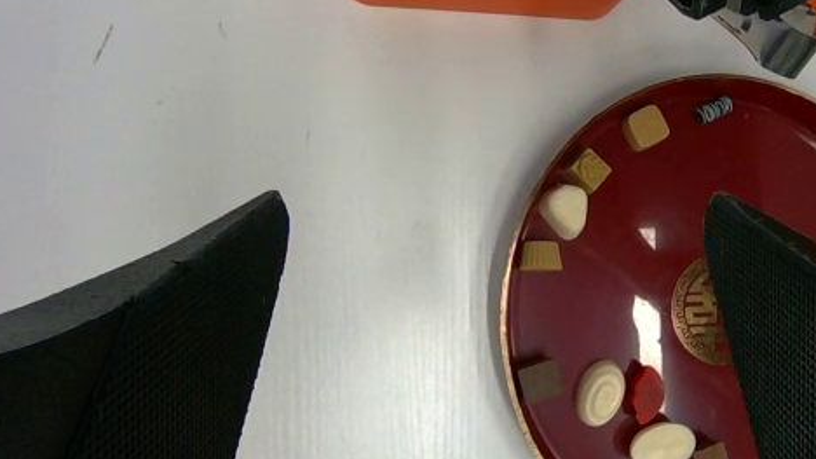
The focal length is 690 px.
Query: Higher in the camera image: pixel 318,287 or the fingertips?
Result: the fingertips
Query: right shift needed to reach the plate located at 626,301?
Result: yes
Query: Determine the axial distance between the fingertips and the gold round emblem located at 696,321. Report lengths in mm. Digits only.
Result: 101
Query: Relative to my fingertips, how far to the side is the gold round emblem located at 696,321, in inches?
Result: right: 4.8
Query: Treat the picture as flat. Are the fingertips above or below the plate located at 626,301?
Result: above
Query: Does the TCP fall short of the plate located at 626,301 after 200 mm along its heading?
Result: no
